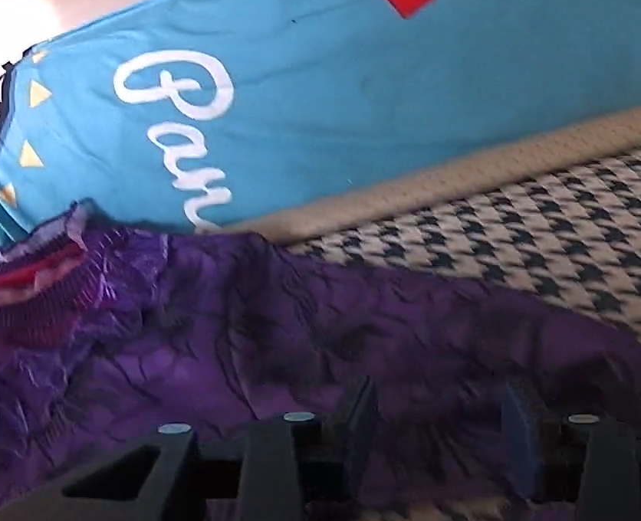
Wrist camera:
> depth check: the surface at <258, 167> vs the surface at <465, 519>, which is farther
surface at <258, 167>
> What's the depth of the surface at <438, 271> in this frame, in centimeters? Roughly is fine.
31
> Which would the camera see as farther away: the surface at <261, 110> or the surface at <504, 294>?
surface at <261, 110>
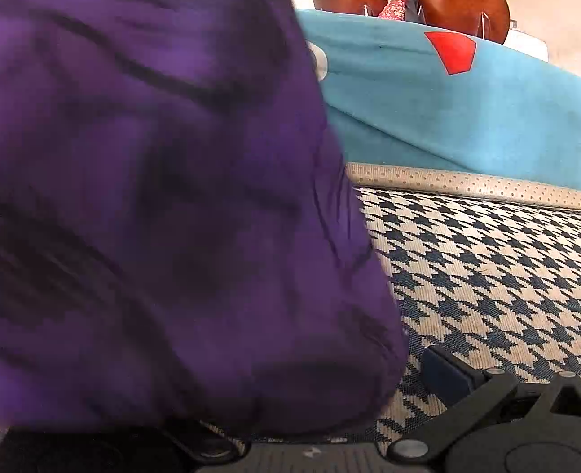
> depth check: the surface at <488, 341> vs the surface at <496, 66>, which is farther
surface at <496, 66>
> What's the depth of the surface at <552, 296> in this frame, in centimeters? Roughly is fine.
17
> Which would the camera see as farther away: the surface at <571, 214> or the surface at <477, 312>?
surface at <571, 214>
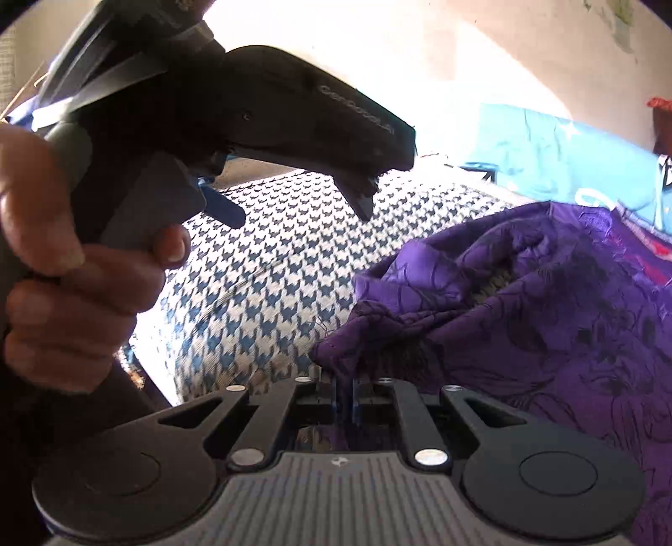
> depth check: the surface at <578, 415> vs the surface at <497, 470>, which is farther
surface at <578, 415>
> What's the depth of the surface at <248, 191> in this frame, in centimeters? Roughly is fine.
48
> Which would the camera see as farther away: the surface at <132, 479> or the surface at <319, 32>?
surface at <319, 32>
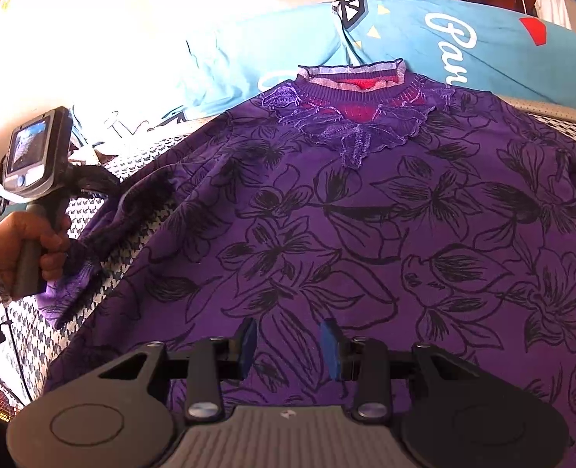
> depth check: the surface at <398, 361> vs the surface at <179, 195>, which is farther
surface at <179, 195>
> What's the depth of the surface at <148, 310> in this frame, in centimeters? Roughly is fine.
22
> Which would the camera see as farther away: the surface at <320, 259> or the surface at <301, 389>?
surface at <320, 259>
